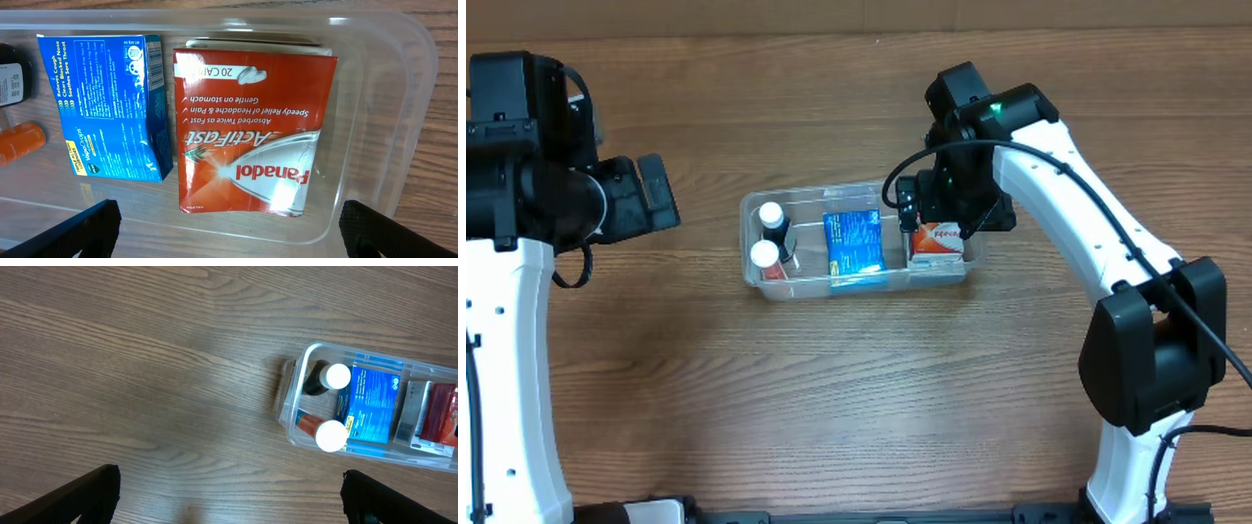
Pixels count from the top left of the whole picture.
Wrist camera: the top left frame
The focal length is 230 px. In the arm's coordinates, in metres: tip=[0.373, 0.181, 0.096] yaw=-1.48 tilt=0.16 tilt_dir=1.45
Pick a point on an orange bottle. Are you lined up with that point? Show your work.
Orange bottle: pixel (21, 140)
Spot straight below the gripper: (248, 121)
Gap right in the picture ≈ -0.207 m
Gap up in the picture ≈ -0.025 m
Picture right, in the arm's axes = (cos(yaw), sin(yaw)) = (cos(-1.48), sin(-1.48)) = (0.091, -0.996)
Picture up, in the arm's axes = (-sin(yaw), cos(yaw)) = (0.996, 0.091)
Move = gap right * picture right + gap up * picture up = -0.207 * (0.091, -0.996) + (-0.025) * (0.996, 0.091) = (-0.044, 0.204) m
New position = tip + move = (0.373, 0.181) + (-0.044, 0.204) = (0.329, 0.385) m
Distance to move = sqrt((-0.044)^2 + 0.204^2) = 0.209 m
Lined up (within 0.02 m)? 0.209 >= 0.02, so no
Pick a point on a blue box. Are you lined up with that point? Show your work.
Blue box: pixel (108, 107)
Spot straight below the gripper: (248, 121)
Gap right in the picture ≈ -0.099 m
Gap up in the picture ≈ 0.017 m
Picture right, in the arm's axes = (cos(yaw), sin(yaw)) = (cos(-1.48), sin(-1.48)) = (0.091, -0.996)
Picture up, in the arm's axes = (-sin(yaw), cos(yaw)) = (0.996, 0.091)
Move = gap right * picture right + gap up * picture up = -0.099 * (0.091, -0.996) + 0.017 * (0.996, 0.091) = (0.008, 0.100) m
New position = tip + move = (0.373, 0.181) + (0.008, 0.100) = (0.381, 0.281) m
Distance to move = sqrt(0.008^2 + 0.100^2) = 0.100 m
Lined up (within 0.02 m)? 0.100 >= 0.02, so no
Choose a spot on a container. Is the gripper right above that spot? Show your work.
Container: pixel (404, 107)
Spot straight below the gripper: (248, 121)
Gap right in the picture ≈ 0.112 m
Gap up in the picture ≈ 0.018 m
Picture right, in the arm's axes = (cos(yaw), sin(yaw)) = (cos(-1.48), sin(-1.48)) = (0.091, -0.996)
Picture up, in the arm's axes = (-sin(yaw), cos(yaw)) = (0.996, 0.091)
Move = gap right * picture right + gap up * picture up = 0.112 * (0.091, -0.996) + 0.018 * (0.996, 0.091) = (0.028, -0.110) m
New position = tip + move = (0.373, 0.181) + (0.028, -0.110) = (0.401, 0.071) m
Distance to move = sqrt(0.028^2 + (-0.110)^2) = 0.114 m
Lined up (within 0.02 m)? 0.114 >= 0.02, so no
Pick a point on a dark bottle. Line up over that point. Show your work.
Dark bottle: pixel (14, 80)
Spot straight below the gripper: (248, 121)
Gap right in the picture ≈ -0.194 m
Gap up in the picture ≈ 0.031 m
Picture right, in the arm's axes = (cos(yaw), sin(yaw)) = (cos(-1.48), sin(-1.48)) = (0.091, -0.996)
Picture up, in the arm's axes = (-sin(yaw), cos(yaw)) = (0.996, 0.091)
Move = gap right * picture right + gap up * picture up = -0.194 * (0.091, -0.996) + 0.031 * (0.996, 0.091) = (0.013, 0.196) m
New position = tip + move = (0.373, 0.181) + (0.013, 0.196) = (0.386, 0.377) m
Distance to move = sqrt(0.013^2 + 0.196^2) = 0.196 m
Lined up already (within 0.02 m)? 0.196 >= 0.02, so no
